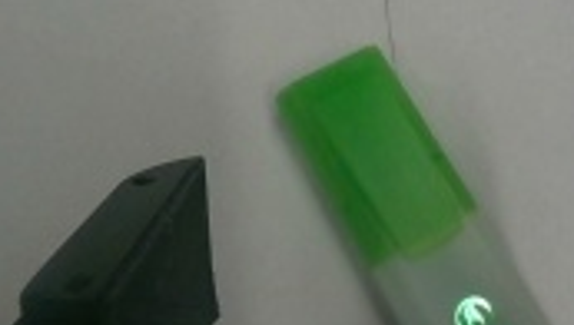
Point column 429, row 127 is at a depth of 15.1 centimeters.
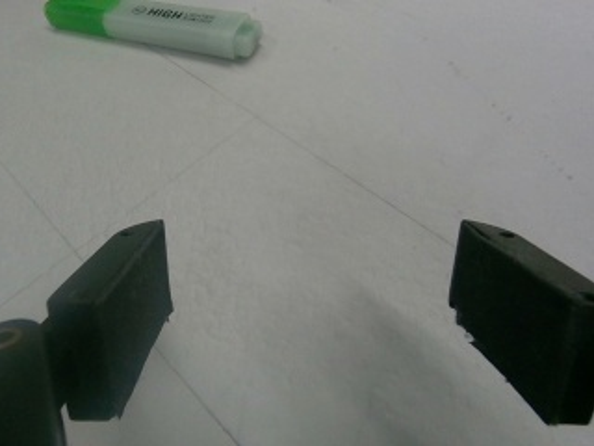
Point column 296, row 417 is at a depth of 11.6 centimeters.
